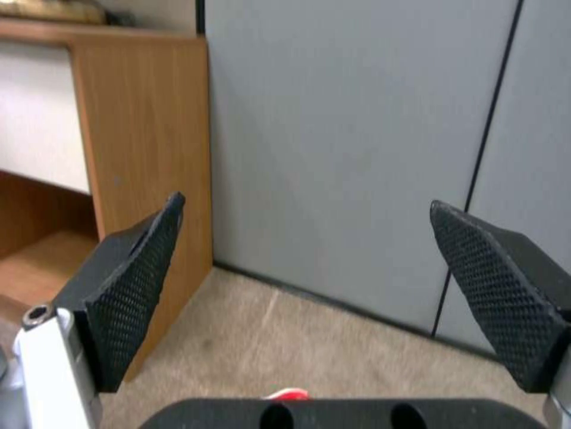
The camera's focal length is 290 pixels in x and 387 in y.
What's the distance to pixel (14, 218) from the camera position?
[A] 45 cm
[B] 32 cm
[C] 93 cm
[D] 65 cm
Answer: [D] 65 cm
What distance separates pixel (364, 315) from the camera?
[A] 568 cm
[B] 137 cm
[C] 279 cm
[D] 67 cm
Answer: [D] 67 cm
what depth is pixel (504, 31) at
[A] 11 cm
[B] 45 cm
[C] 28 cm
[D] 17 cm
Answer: [B] 45 cm
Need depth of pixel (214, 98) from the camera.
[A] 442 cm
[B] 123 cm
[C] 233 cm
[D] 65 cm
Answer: [D] 65 cm
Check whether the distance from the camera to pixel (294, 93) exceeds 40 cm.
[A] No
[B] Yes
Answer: [B] Yes
